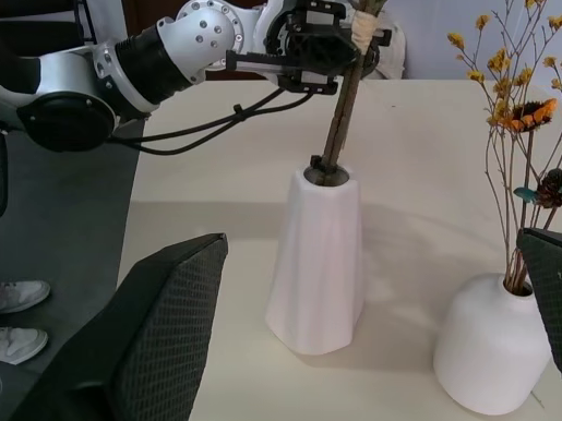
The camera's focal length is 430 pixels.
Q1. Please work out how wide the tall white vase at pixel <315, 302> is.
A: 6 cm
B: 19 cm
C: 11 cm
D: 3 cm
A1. A

